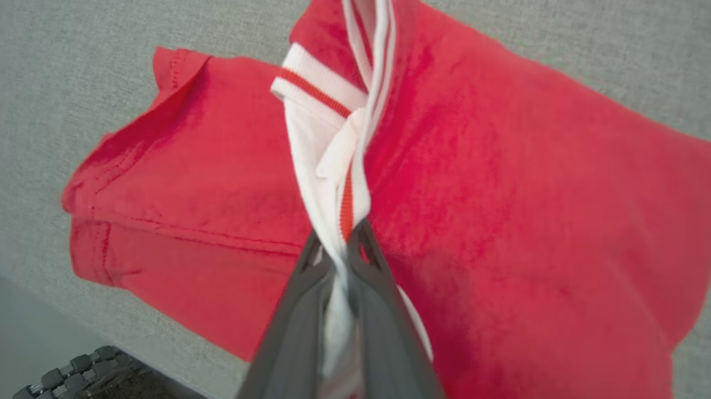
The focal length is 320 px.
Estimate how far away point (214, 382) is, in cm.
17.7
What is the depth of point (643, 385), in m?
0.11
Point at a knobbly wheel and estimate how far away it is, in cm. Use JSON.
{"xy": [56, 388], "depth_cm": 39.1}
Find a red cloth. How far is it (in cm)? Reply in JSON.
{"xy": [498, 192], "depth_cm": 12.8}
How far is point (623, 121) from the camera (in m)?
0.12
